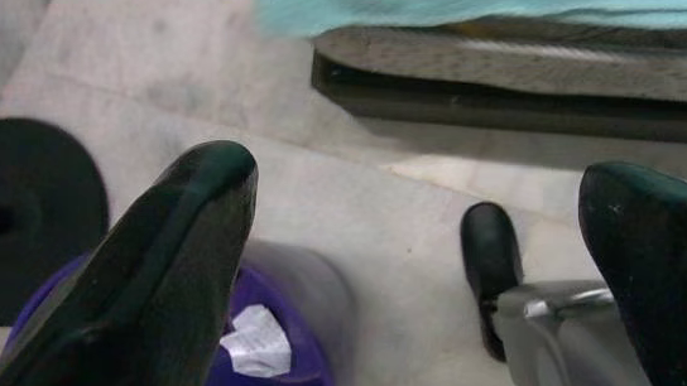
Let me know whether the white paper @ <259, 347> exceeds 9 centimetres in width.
No
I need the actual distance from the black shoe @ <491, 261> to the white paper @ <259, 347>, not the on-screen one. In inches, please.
Approx. 11.8 inches
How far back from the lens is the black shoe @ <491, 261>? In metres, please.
Approx. 0.582 metres
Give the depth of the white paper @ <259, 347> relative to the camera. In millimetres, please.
Approx. 627 millimetres
